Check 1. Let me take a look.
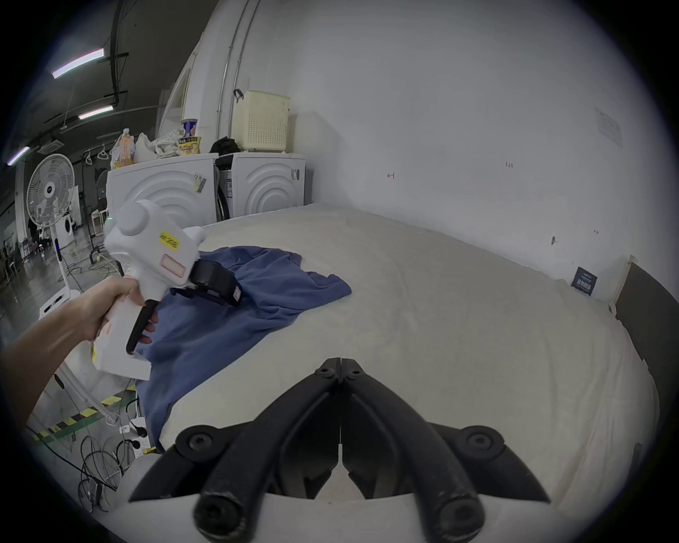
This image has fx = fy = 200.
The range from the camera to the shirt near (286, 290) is 35.0 cm.
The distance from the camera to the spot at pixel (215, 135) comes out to 132.3 cm.
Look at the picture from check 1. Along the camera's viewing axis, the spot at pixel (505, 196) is 72.5 cm out.
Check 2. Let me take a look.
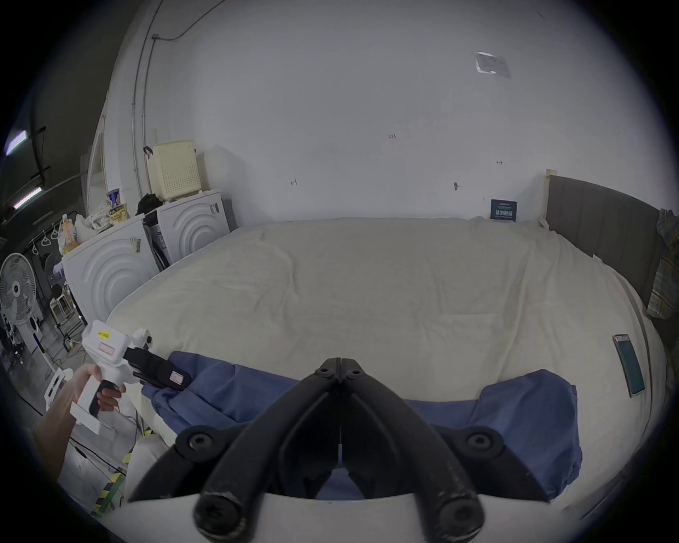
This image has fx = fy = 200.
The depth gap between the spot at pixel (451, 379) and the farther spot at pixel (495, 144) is 49.7 cm.
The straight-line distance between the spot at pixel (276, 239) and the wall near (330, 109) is 83.1 cm.
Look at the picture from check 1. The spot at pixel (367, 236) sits 71.7 cm from the camera.
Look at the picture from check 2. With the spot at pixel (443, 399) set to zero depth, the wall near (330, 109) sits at 72.4 cm.
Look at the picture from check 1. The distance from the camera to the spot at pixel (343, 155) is 122.3 cm.
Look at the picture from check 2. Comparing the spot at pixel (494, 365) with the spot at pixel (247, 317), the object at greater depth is the spot at pixel (247, 317).
